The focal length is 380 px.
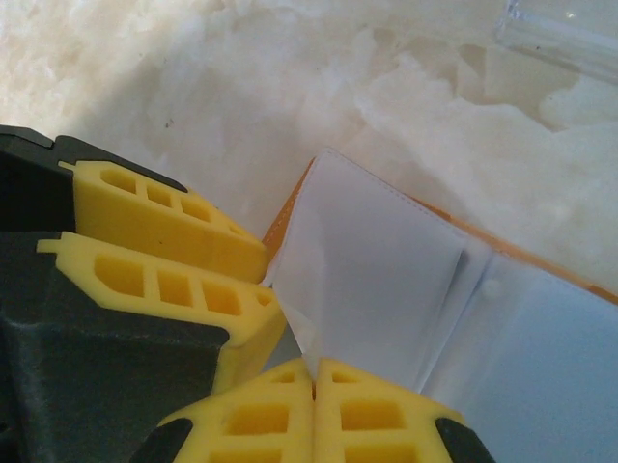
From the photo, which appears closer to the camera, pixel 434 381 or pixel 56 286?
pixel 56 286

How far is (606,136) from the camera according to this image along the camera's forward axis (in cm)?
11.6

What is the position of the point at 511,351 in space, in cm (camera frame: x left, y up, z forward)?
(-5.9, -3.4, 11.0)

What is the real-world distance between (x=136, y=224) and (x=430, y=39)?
0.410ft

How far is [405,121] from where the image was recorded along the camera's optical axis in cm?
14.3

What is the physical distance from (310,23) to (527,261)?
133mm

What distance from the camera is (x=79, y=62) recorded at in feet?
0.774

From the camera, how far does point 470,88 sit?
0.443 feet

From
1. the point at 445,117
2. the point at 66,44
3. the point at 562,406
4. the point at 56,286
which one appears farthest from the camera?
the point at 66,44

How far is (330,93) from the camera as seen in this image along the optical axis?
158mm

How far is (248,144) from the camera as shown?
17.1 centimetres

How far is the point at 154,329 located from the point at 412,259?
8.4 centimetres

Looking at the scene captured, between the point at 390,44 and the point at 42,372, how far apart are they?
0.503ft

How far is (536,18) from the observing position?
0.129m

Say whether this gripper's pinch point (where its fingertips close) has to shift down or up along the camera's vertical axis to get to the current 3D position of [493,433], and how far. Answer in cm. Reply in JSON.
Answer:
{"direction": "down", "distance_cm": 2.2}

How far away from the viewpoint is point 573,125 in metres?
0.120

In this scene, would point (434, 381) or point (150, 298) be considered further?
point (434, 381)

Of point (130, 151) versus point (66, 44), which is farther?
point (66, 44)

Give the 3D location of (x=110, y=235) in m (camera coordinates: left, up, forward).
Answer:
(0.055, 0.000, 0.104)

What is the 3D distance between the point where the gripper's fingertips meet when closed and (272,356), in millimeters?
58

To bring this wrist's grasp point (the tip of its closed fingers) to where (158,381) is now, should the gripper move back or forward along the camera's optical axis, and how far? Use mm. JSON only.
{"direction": "back", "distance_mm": 21}

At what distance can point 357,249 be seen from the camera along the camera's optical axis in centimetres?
13.2

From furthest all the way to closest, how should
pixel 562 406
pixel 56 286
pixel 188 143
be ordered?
pixel 188 143 → pixel 562 406 → pixel 56 286

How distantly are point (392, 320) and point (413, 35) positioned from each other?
0.110 metres

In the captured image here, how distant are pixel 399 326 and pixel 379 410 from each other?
2.20 inches

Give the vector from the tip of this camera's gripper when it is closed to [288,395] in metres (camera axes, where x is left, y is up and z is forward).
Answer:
(0.005, 0.005, -0.022)

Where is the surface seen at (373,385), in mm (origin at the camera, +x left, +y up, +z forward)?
(-13, -30, 76)
